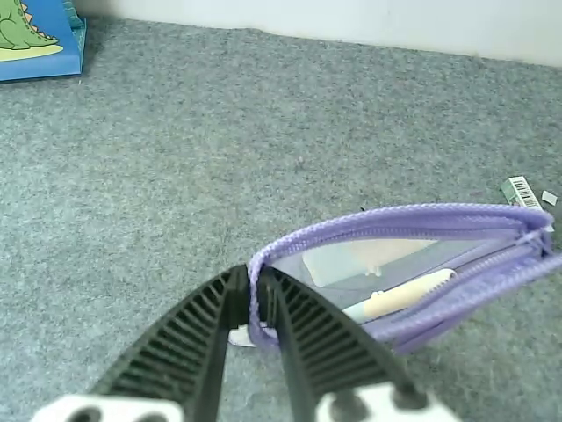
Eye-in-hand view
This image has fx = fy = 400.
Which sits further from the lens, the pouch @ 399,217 or the surface at 429,113? Reply in plain English. -> The surface at 429,113 is deeper.
What's the camera's distance to the surface at 307,198 (m)? Reply in plain English. -> Its depth is about 0.380 m.
Do you think the surface at 322,32 or the surface at 436,249 is closer to the camera? Reply in plain English. -> The surface at 436,249 is nearer.
Let me check the distance from the surface at 429,113 to the pouch @ 399,217. In m, please. Reply in plain English. -> It's about 0.329 m.
Checking: how far is the surface at 94,331 from my camera right now (m)? Reply in plain English. -> Roughly 0.311 m from the viewpoint.
